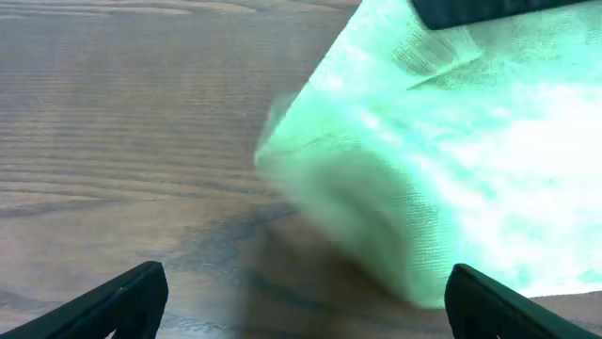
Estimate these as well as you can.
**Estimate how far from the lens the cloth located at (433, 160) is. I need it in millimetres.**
Approximately 208 millimetres.

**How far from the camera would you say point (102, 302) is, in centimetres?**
Estimated at 6.8 centimetres.

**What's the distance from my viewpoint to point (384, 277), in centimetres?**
17.8 centimetres or so.

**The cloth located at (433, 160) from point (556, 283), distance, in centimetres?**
About 9.8 centimetres apart.

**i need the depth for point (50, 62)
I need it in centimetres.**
That's 25.7 centimetres.

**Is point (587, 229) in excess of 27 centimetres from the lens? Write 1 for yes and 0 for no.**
0

